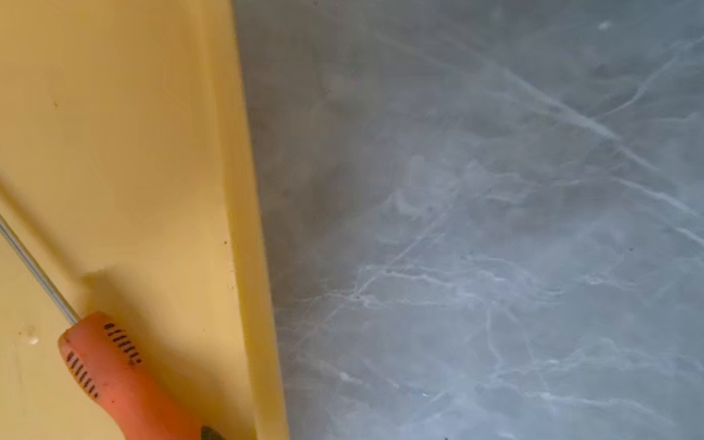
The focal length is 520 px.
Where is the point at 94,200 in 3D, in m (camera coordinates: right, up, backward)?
(-0.080, 0.005, -0.157)

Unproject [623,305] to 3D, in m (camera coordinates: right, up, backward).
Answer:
(0.086, -0.027, -0.175)

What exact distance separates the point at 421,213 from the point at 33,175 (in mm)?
121

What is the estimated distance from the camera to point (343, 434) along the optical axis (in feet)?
0.541

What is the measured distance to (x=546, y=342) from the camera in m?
0.172

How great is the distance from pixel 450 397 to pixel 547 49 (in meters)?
0.104

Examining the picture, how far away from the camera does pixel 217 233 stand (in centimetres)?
16.1

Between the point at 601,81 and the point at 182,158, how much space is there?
0.130 meters

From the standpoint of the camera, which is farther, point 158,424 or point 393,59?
point 393,59

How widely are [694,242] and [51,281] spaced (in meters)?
0.203

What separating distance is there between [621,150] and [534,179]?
2.7cm

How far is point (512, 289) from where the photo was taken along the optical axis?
0.172 meters

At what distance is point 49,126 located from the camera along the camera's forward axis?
6.13 inches

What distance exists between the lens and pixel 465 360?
0.556 ft

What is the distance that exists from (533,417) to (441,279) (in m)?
0.053

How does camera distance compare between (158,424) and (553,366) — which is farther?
(553,366)

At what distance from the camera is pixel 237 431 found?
159 mm

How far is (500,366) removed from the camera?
17.1 cm

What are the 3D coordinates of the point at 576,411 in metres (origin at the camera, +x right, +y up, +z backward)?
(0.073, -0.059, -0.173)

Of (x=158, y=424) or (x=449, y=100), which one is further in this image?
(x=449, y=100)

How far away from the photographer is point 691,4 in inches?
7.04
